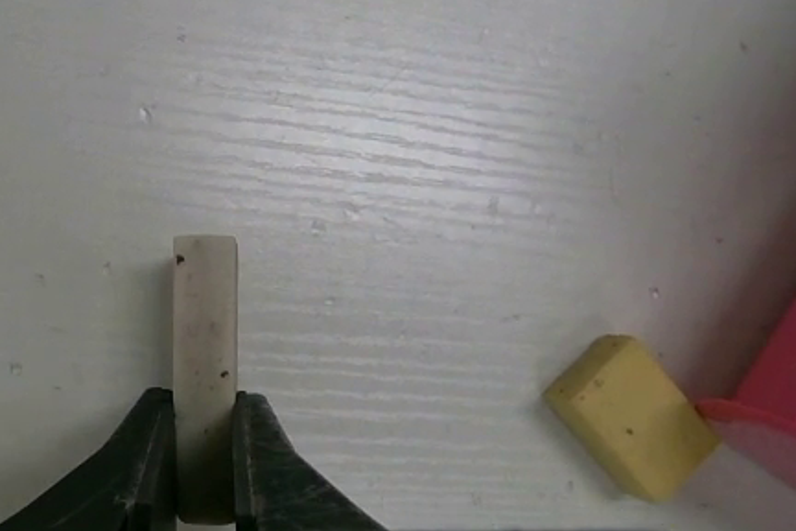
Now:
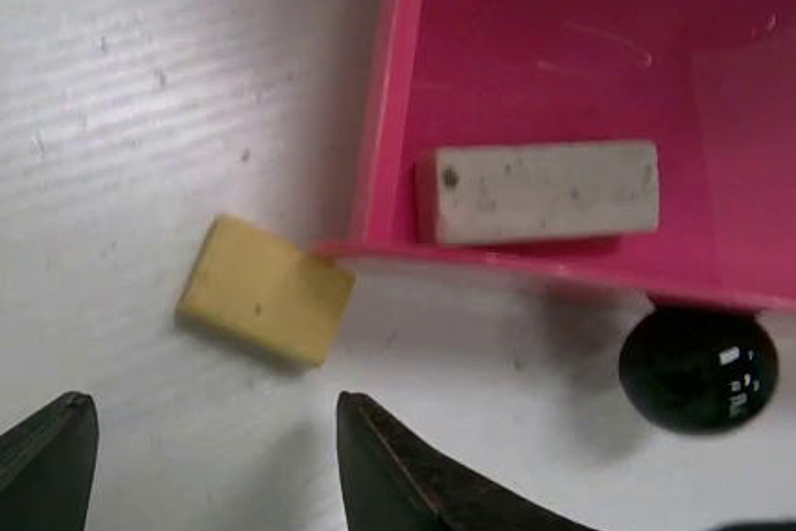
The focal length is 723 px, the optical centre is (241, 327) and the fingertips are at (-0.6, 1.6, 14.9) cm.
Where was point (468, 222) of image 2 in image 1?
out of view
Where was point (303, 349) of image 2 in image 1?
[649, 482]
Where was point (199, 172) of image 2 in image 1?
[611, 288]
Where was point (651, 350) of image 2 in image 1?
out of view
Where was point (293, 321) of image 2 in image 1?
[654, 455]
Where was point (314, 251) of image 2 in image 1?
[697, 403]
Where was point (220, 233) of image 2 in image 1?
[626, 351]
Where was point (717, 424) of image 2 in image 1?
out of view
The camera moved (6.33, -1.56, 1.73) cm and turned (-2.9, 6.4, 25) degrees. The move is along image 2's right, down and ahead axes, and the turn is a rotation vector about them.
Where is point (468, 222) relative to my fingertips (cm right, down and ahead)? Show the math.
Match in image 1: out of view, so can't triangulate
Estimated depth: about 15.1 cm
Right of the camera = (x - centre x) * depth / focal length = (468 - 241) * 15.1 / 723 = 4.7 cm
Down from the camera = (y - centre y) * depth / focal length = (222 - 327) * 15.1 / 723 = -2.2 cm
From the fingertips = (right, down, depth) - fingertips = (4.7, -2.2, 15.1) - (-0.6, 1.6, 14.9) = (5.3, -3.8, 0.2) cm
Between the fingers? no
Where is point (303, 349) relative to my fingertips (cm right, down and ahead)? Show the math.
Match in image 1: (649, 482)
Lens distortion: small
Without the rotation = (649, 482) rotated by (2.9, -6.4, -25) degrees = (567, 279)
Disparity in x = 567 - 303 = 264 px
Pixels from centre = 567 - 241 = 326 px
Depth = (focal length * move right - pixels from centre * move ahead) / disparity = (723 * 6.33 - 326 * 1.73) / 264 = (4576.59 - 563.98) / 264 = 4012.61 / 264 = 15.2 cm
Right of the camera = (x - centre x) * depth / focal length = (303 - 241) * 15.2 / 723 = 1.3 cm
Down from the camera = (y - centre y) * depth / focal length = (349 - 327) * 15.2 / 723 = 0.5 cm
From the fingertips = (right, down, depth) - fingertips = (1.3, 0.5, 15.2) - (-0.6, 1.6, 14.9) = (1.9, -1.1, 0.3) cm
Between the fingers? maybe
